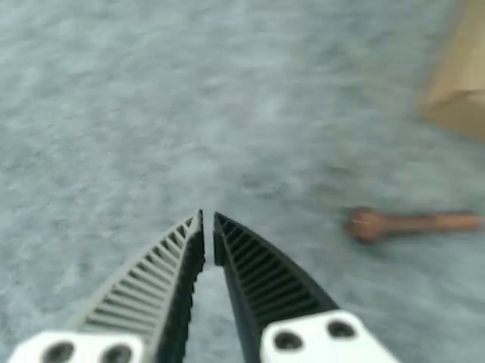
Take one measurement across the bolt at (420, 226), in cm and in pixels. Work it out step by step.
Actual span: about 6.9 cm
Edge pixels: (346, 224), (477, 229)
Span in the image = sqrt((477 - 346)^2 + (229 - 224)^2) = 131 px
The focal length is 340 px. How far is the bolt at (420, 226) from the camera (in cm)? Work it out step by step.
Distance = focal length * actual span / span in the image = 340 * 6.9 / 131 = 17.9 cm
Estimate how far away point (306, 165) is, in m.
0.180
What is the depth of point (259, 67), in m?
0.184
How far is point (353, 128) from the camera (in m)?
0.182
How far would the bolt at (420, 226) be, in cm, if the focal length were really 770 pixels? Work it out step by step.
Distance = focal length * actual span / span in the image = 770 * 6.9 / 131 = 40.6 cm
